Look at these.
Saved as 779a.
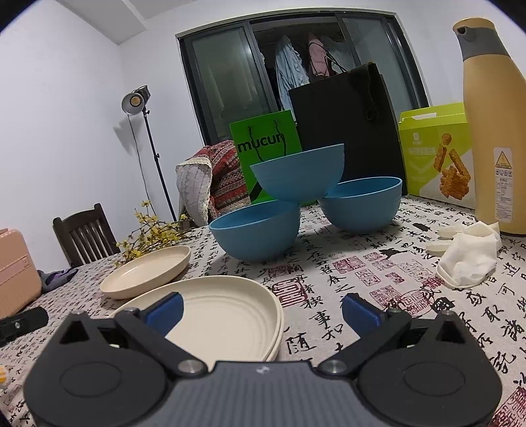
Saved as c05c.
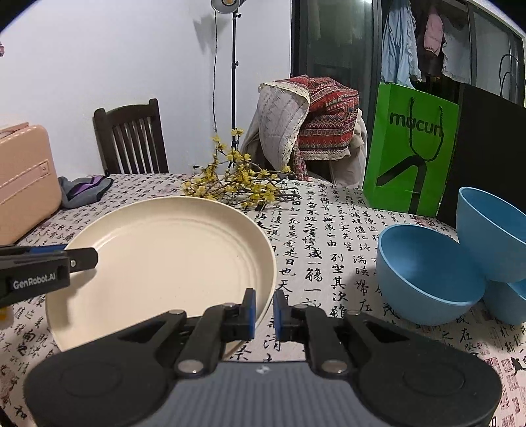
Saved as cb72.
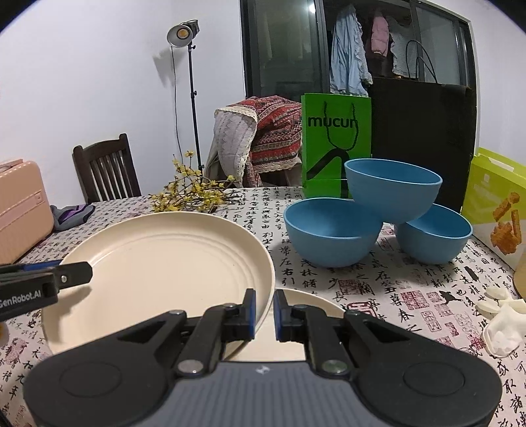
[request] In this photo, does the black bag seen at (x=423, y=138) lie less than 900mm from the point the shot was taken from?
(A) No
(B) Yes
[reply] B
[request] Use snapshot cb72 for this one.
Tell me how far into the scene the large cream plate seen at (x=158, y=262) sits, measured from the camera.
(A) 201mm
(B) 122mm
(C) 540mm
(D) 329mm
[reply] A
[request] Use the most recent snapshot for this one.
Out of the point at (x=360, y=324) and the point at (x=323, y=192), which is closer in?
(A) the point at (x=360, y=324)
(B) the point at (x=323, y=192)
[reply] A
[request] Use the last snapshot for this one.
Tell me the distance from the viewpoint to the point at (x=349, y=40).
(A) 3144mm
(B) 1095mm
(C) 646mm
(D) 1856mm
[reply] D
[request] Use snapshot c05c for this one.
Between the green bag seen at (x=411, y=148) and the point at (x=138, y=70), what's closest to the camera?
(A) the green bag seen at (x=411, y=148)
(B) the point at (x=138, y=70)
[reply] A
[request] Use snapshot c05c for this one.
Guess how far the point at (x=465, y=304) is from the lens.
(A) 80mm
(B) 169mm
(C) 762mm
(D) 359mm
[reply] B
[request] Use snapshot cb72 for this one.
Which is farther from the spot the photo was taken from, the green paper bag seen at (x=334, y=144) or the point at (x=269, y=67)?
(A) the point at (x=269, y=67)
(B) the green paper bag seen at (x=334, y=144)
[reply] A
